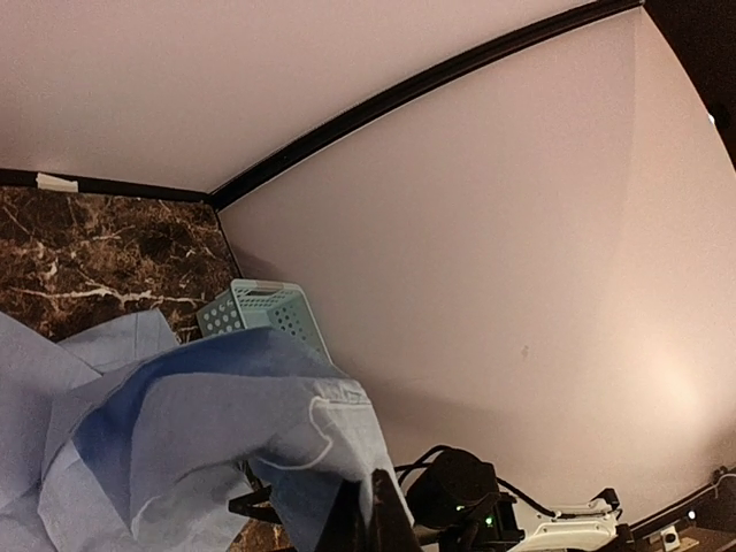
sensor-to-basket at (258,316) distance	66.6 cm
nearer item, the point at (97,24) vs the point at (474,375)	the point at (97,24)
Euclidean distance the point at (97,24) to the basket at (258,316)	51.8 cm
